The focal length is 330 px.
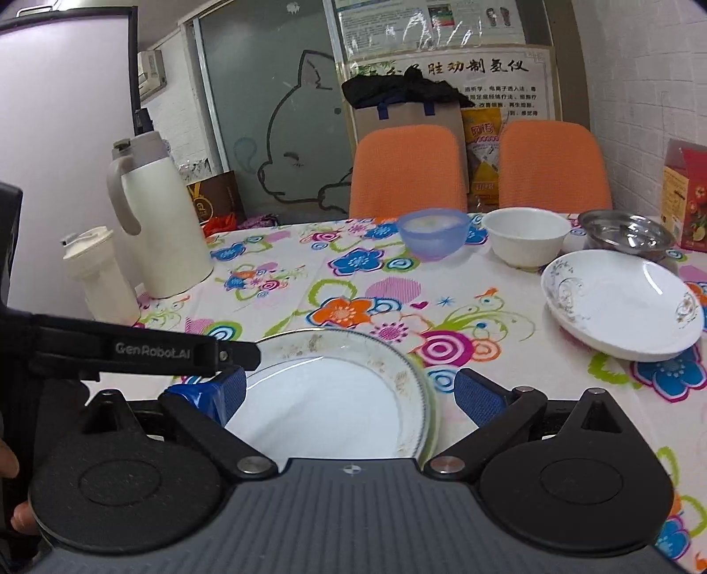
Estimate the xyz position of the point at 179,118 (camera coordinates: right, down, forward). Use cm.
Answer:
(-107.8, -105.3, 163.5)

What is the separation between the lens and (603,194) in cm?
75.3

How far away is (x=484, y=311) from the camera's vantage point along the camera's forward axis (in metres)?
0.30

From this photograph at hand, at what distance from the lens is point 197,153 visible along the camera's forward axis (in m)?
1.73

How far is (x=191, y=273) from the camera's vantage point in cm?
47.5

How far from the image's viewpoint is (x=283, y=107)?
1.46m

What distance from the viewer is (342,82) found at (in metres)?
1.29

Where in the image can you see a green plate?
(435, 424)

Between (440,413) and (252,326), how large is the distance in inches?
8.94

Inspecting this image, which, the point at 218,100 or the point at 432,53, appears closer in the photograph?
the point at 432,53

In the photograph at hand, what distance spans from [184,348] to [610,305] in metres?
0.36

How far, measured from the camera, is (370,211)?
101.4cm

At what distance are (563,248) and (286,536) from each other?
46.2 centimetres

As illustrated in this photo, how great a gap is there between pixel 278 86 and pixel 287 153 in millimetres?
368

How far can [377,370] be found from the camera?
23.5cm

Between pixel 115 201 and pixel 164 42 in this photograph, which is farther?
pixel 164 42

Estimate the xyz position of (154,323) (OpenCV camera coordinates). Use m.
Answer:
(-0.278, 0.049, 0.398)

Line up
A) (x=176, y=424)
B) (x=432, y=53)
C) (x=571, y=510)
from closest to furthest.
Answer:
1. (x=571, y=510)
2. (x=176, y=424)
3. (x=432, y=53)
